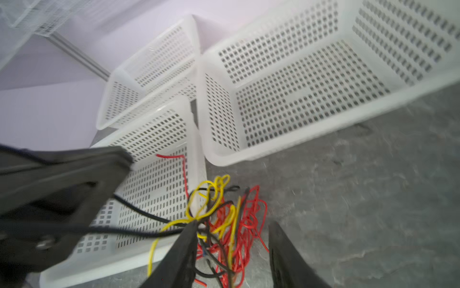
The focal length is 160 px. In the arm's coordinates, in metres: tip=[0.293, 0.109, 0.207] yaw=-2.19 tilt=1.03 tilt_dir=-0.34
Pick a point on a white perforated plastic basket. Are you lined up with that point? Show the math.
White perforated plastic basket: pixel (329, 62)
Where the gripper would land, going straight down: (284, 232)
Error right in the picture: about 0.139 m
Error up in the picture: about 0.283 m
Picture right, in the arm's axes = (cos(yaw), sin(yaw)) = (cos(-2.19), sin(-2.19)) = (-0.580, -0.814)
Picture up, in the arm's axes = (-sin(yaw), cos(yaw)) = (0.814, -0.580)
Move = error right * picture right + error up * picture up = 0.139 * (-0.580, -0.814) + 0.283 * (0.814, -0.580) = (0.150, -0.277) m
Goal = tip + move = (0.293, 0.109) + (0.150, -0.277) = (0.443, -0.168) m
Distance to move = sqrt(0.150^2 + (-0.277)^2) = 0.315 m
Lined up (within 0.02 m)? 0.315 >= 0.02, so no
